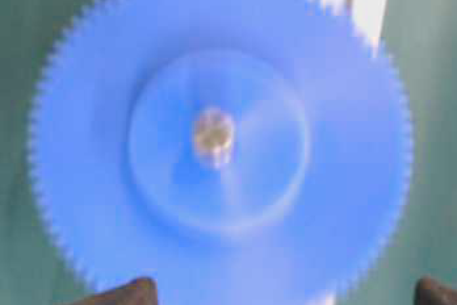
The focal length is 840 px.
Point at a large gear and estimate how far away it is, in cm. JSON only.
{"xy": [222, 143], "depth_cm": 23.7}
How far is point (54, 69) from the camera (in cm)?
26.1
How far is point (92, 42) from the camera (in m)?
0.26
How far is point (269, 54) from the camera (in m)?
0.26
